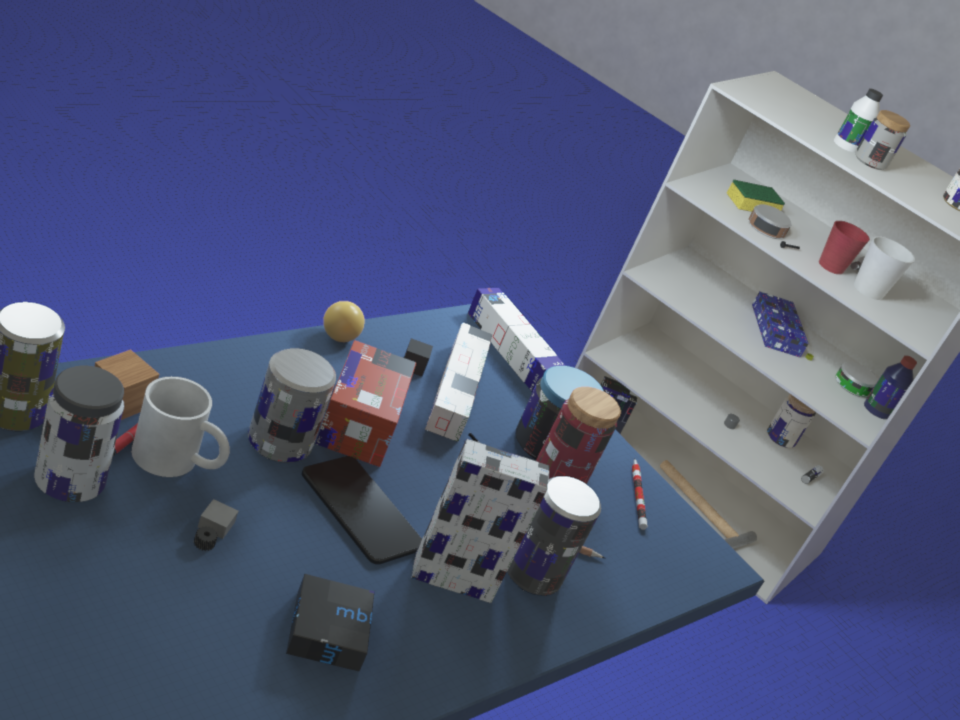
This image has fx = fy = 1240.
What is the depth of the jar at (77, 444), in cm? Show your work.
Physical size ≈ 13.7 cm
Opposite edges: (66, 501), (93, 366)
Size in pixels = √((93 − 66)² + (501 − 366)²) = 138 px
Depth = focal length × physical size ÷ size in pixels = 1240 × 13.7 ÷ 138 = 123.1 cm
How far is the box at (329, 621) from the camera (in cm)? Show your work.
Physical size ≈ 7.3 cm
Opposite edges: (294, 613), (369, 631)
Size in pixels = √((369 − 294)² + (631 − 613)²) = 77 px
Depth = focal length × physical size ÷ size in pixels = 1240 × 7.3 ÷ 77 = 117.6 cm
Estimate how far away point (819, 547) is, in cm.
286.5
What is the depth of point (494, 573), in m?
1.289
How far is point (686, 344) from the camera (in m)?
3.043
